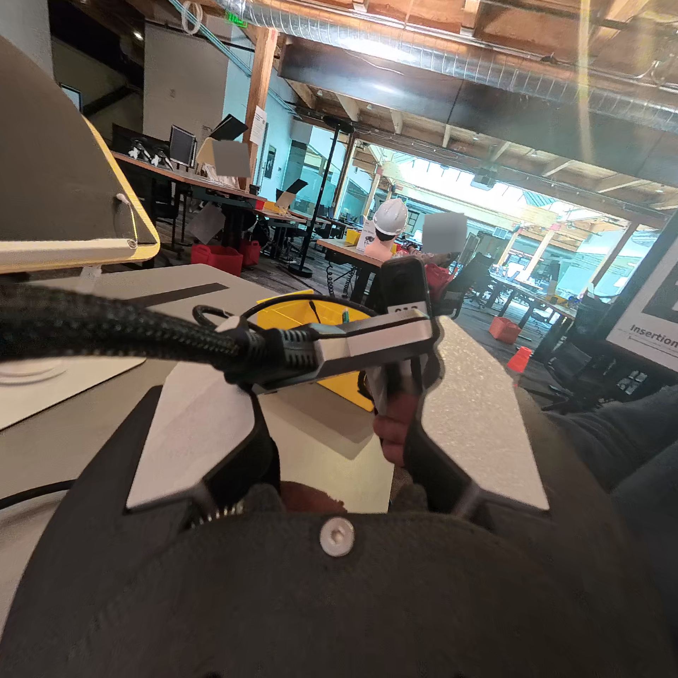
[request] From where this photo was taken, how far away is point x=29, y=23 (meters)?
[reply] Looks like 4.308 meters.
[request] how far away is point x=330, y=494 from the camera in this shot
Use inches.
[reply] Its depth is about 13.4 inches.
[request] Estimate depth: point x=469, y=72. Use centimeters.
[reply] It's roughly 299.1 centimeters from the lens.
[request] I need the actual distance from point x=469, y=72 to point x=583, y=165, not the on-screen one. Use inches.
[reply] 125.6 inches
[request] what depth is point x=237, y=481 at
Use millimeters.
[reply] The camera is 68 millimeters from point x=237, y=481.
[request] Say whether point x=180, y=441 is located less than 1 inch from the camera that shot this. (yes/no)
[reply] no
